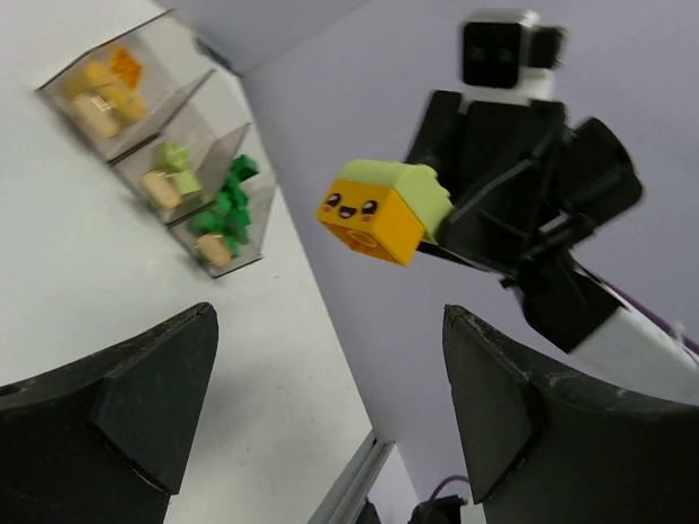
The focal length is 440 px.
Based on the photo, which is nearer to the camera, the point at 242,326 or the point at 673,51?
the point at 242,326

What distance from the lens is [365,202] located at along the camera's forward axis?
0.172 meters

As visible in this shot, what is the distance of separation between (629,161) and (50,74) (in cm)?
47.6

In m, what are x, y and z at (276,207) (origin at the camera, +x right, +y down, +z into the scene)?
(-0.121, -0.091, 0.734)

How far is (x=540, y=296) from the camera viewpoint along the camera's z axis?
32.8 cm

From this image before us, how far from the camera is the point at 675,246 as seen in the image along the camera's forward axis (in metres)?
0.640

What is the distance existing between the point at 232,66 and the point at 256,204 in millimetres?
380

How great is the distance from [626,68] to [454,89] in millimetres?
252

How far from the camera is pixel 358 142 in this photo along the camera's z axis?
2.616ft

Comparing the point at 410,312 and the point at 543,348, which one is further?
the point at 410,312

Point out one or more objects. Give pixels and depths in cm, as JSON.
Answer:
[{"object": "orange-yellow face brick", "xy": [364, 220], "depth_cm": 16.8}]

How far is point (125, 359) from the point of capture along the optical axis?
9.3 centimetres

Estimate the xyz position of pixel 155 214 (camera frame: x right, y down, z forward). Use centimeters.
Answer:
(-19.4, -4.8, 44.0)

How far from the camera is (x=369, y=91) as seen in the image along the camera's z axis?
2.592ft

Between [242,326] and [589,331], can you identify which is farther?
[242,326]

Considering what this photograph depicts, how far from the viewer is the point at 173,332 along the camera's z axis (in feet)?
0.368

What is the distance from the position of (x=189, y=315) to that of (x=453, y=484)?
772 millimetres

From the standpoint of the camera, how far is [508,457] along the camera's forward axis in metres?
0.088
